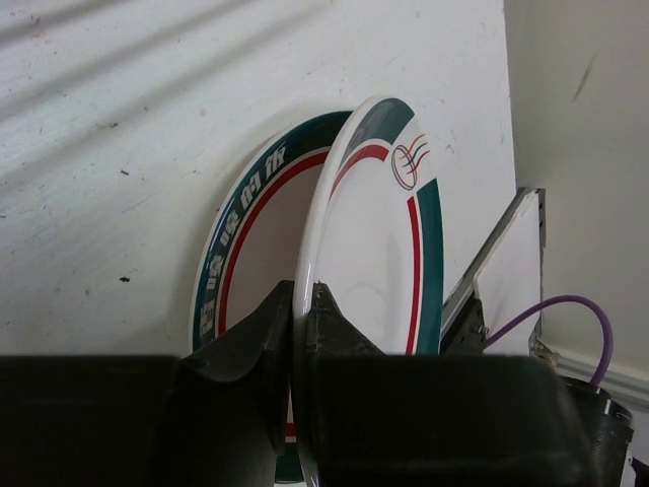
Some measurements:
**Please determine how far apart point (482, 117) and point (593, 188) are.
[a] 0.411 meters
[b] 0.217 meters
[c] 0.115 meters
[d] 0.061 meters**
[b] 0.217 meters

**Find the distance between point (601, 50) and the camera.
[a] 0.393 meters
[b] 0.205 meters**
[a] 0.393 meters

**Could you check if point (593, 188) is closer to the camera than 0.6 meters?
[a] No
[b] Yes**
[b] Yes

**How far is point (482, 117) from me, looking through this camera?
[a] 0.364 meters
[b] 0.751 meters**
[a] 0.364 meters

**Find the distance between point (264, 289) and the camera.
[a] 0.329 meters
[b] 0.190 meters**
[b] 0.190 meters

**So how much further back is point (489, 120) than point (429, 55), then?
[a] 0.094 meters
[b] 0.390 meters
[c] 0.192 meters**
[a] 0.094 meters

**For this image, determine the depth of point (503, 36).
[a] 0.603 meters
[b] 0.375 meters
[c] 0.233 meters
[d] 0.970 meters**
[b] 0.375 meters

